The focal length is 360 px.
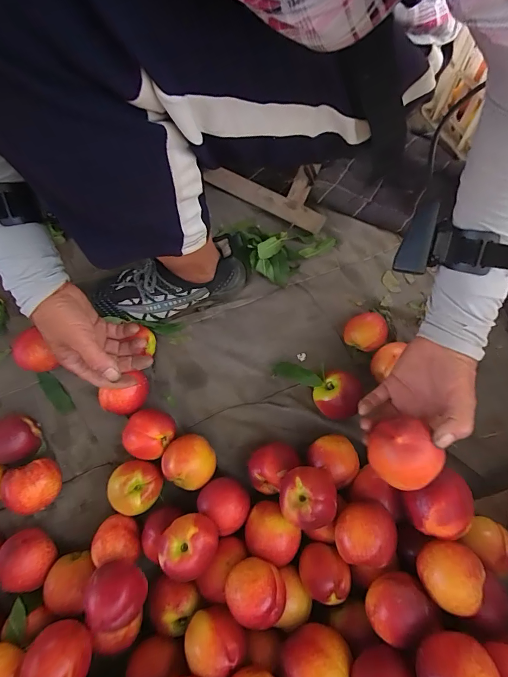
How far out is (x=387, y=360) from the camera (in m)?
0.47

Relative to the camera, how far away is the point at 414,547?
1.387 feet

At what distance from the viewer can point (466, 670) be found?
29.7 cm

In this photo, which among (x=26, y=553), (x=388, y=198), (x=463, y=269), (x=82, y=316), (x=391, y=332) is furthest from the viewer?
(x=388, y=198)

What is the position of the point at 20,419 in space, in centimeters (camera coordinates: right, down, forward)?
(-30.9, 10.8, 48.2)

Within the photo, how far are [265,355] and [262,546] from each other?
24.4 centimetres

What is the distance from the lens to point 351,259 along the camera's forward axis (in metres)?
0.58

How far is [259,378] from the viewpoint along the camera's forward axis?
523 millimetres

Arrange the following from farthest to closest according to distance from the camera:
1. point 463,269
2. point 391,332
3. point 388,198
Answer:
point 388,198, point 391,332, point 463,269

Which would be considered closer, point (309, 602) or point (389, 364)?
point (309, 602)

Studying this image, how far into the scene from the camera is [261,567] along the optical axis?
14.68 inches

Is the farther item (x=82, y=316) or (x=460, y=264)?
(x=82, y=316)

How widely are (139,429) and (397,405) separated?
11.91 inches

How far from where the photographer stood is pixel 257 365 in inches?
20.81

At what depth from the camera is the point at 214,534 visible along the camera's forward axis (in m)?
0.40

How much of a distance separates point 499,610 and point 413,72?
510 mm

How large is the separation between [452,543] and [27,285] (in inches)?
19.25

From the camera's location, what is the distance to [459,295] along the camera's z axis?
0.33 meters

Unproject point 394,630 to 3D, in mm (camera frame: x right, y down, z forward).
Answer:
(135, 280, 349)

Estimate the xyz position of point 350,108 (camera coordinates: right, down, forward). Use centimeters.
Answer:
(8.1, -19.2, 30.2)

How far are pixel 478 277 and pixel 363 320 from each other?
208 mm

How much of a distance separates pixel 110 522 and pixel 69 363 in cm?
20.1
